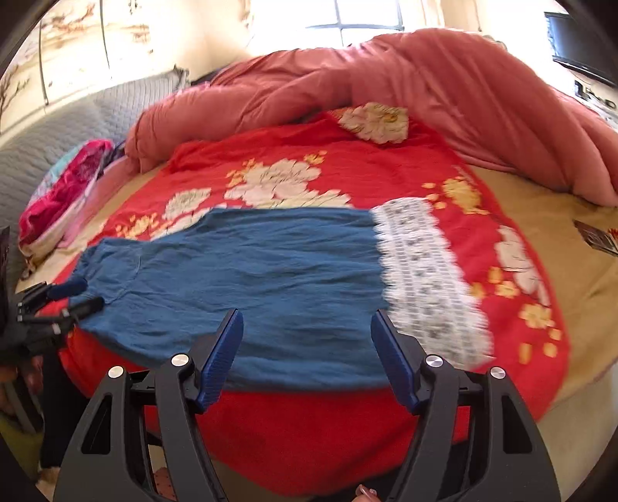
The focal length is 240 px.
Input: Quick one: depth of pixel (x=427, y=77)?
1. 0.277 m
2. 0.197 m
3. 0.388 m
Output: 3.
Input: For this image, determine the depth of the red floral blanket near (x=348, y=170).
1. 0.130 m
2. 0.227 m
3. 0.397 m
Output: 3.
Input: How much further away from here is pixel (x=474, y=216) than pixel (x=207, y=426)?
1. 0.053 m
2. 0.227 m
3. 0.110 m
Output: 3.
